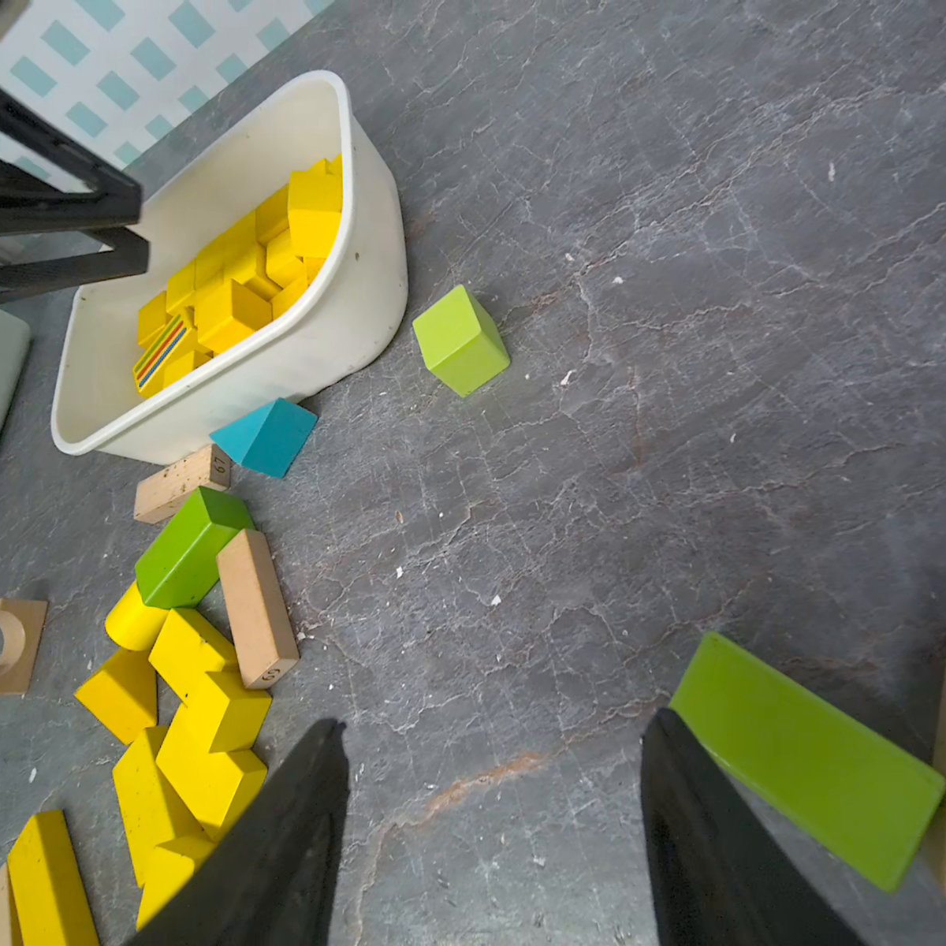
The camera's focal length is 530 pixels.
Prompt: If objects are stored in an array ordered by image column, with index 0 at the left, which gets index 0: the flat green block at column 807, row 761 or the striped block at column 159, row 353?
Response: the striped block

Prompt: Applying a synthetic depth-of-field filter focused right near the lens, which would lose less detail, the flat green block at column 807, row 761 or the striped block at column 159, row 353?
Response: the flat green block

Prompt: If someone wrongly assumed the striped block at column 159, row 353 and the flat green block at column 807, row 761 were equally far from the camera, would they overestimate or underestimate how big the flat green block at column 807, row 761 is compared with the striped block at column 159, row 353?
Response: overestimate

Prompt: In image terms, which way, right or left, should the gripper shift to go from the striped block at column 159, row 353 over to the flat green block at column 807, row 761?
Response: right

